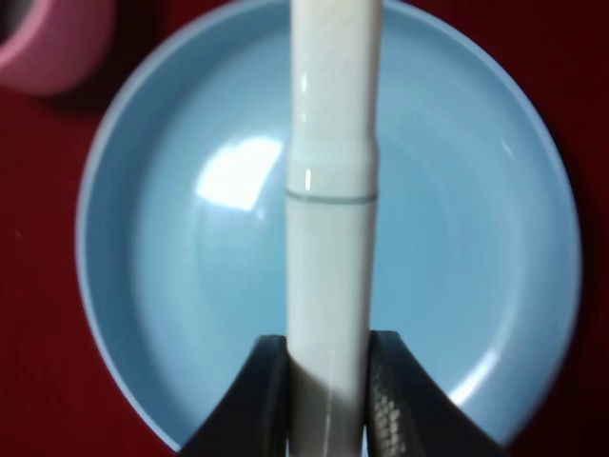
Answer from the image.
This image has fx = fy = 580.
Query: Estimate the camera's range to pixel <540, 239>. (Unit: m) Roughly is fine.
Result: 0.23
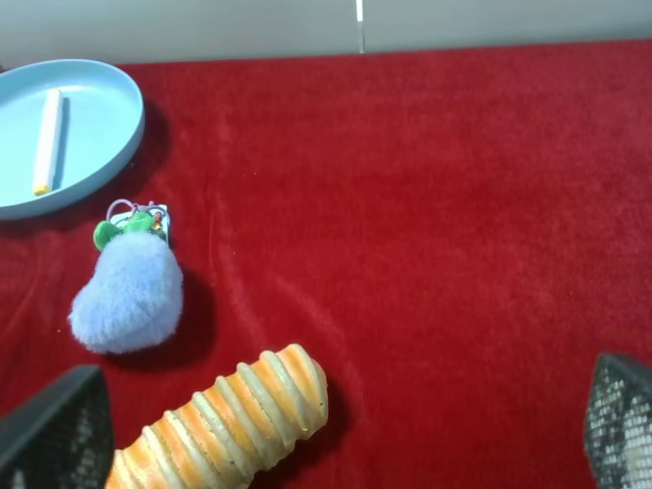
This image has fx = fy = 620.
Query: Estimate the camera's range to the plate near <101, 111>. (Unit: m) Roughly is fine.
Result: 0.62
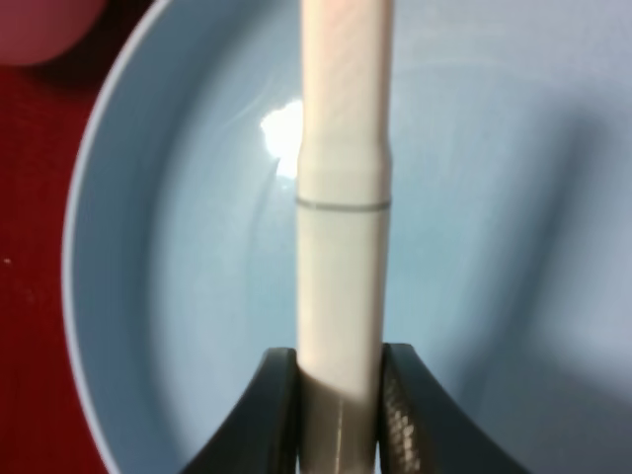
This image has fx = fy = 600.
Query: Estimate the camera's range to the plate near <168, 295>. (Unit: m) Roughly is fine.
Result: 0.19
